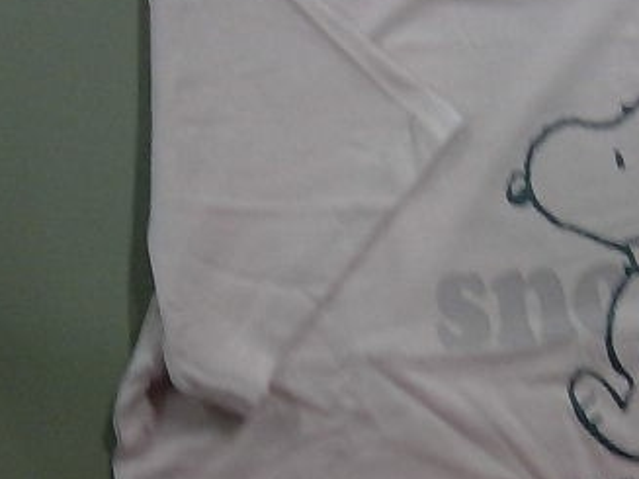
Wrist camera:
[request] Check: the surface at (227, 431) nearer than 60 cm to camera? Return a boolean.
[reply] true
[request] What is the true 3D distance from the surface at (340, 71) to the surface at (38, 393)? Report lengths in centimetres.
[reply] 19.8
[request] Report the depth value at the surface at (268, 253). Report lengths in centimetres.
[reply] 41.0
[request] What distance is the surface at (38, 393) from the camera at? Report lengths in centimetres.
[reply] 38.9
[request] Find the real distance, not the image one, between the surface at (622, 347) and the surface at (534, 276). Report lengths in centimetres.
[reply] 5.4
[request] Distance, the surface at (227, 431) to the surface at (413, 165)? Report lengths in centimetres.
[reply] 14.8
